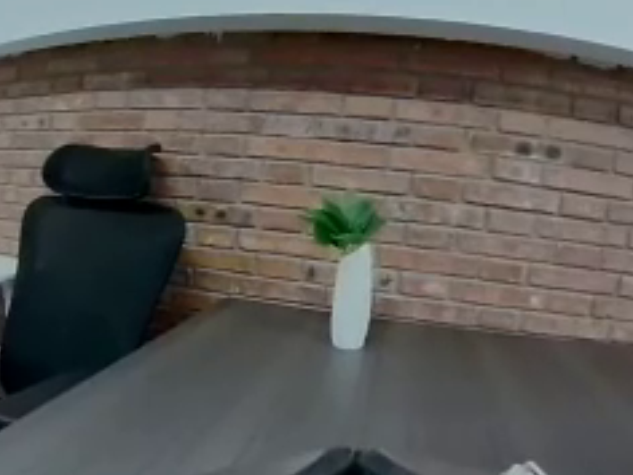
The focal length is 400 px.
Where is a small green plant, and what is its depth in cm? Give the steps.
Location: (352, 221)
Edge pixels: (314, 238), (374, 208)
Size in pixels = √((374 − 314)² + (238 − 208)²) = 67 px
Actual size ≈ 12.3 cm
Distance from the camera = focal length × actual size ÷ size in pixels = 400 × 12.3 ÷ 67 = 73.4 cm
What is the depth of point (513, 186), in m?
0.910
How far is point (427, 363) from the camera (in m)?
0.733
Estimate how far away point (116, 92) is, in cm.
101.1
